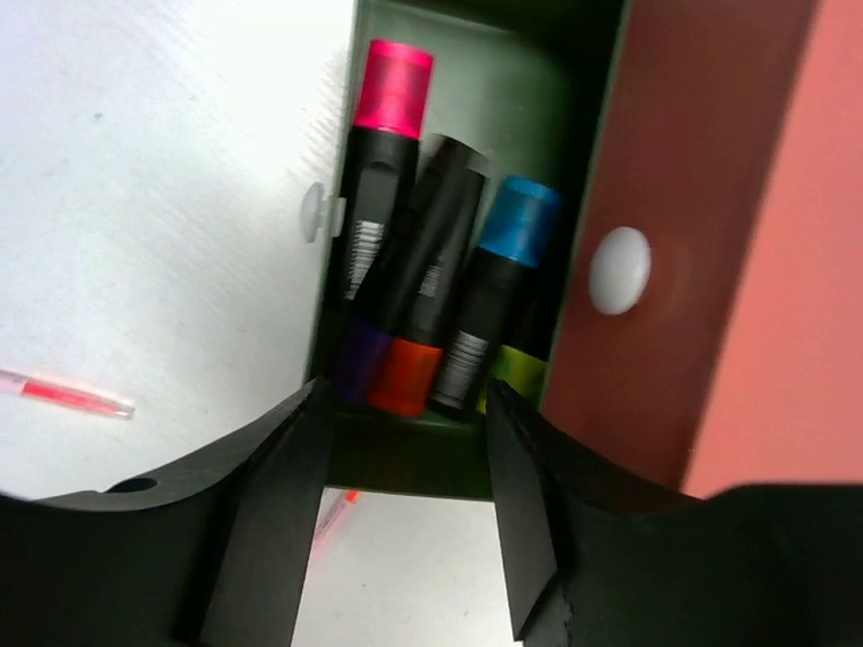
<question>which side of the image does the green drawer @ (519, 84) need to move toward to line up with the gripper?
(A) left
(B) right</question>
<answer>A</answer>
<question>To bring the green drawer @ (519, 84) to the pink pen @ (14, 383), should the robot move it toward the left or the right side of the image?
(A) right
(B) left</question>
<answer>B</answer>
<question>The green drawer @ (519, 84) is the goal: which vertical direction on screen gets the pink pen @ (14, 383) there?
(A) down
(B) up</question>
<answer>B</answer>
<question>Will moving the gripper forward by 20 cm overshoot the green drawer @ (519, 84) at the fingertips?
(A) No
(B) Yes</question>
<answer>B</answer>
